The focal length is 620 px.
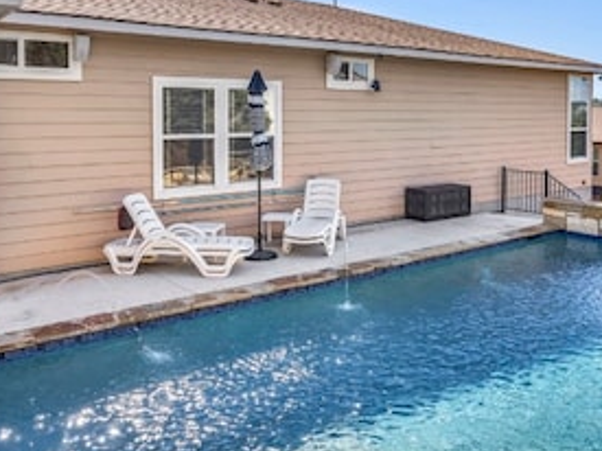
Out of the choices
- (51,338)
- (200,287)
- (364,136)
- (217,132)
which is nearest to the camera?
(51,338)

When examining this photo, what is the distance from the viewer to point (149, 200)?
25.6ft

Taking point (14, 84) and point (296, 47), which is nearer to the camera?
point (14, 84)

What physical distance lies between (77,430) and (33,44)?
14.5 feet

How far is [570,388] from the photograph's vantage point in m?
4.71

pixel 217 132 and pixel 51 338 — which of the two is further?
pixel 217 132

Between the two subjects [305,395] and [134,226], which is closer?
[305,395]

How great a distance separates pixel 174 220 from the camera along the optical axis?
26.5 ft

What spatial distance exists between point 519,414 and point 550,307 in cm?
258

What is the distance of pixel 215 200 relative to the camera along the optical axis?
8346 millimetres

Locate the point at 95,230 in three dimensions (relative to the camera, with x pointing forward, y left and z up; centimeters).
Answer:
(752, 244, -2)

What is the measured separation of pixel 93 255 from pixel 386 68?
540 cm

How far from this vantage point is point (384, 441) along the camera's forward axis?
4.01m

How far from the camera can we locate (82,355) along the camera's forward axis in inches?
208

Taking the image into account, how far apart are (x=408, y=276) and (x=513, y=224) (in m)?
3.42

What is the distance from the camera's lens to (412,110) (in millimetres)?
10341

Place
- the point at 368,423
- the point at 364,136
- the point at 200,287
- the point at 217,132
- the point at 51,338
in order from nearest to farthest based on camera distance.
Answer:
the point at 368,423 → the point at 51,338 → the point at 200,287 → the point at 217,132 → the point at 364,136

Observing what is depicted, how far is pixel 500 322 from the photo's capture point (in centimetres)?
612

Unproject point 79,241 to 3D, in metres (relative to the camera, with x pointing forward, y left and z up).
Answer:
(7.45, 2.59, -0.15)

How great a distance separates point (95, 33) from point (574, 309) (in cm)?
615

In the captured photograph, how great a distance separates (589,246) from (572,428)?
5985 mm

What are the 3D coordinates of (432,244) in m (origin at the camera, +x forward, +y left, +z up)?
(8.64, -1.85, -0.22)

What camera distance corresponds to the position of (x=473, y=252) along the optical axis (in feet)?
28.6
